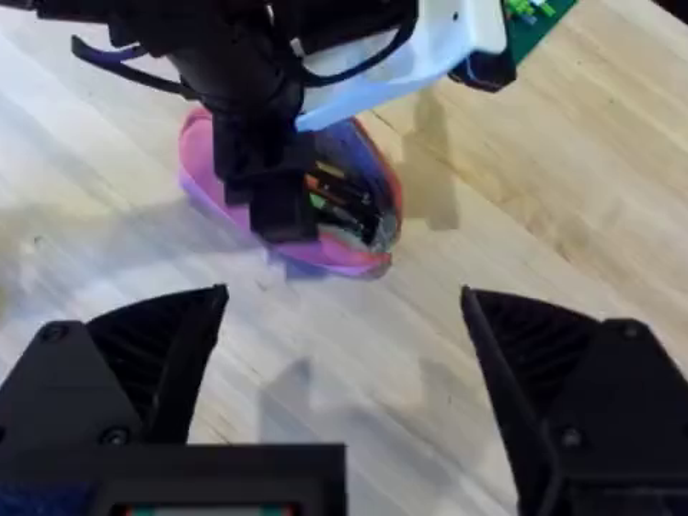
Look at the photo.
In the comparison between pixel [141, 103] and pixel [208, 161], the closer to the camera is pixel [208, 161].
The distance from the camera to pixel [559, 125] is 55.1 centimeters.
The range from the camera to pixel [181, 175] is 49.2 centimeters.
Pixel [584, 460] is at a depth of 10.3 centimeters.
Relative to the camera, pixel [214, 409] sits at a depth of 47.3 centimeters.
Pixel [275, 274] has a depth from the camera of 50.1 centimeters.
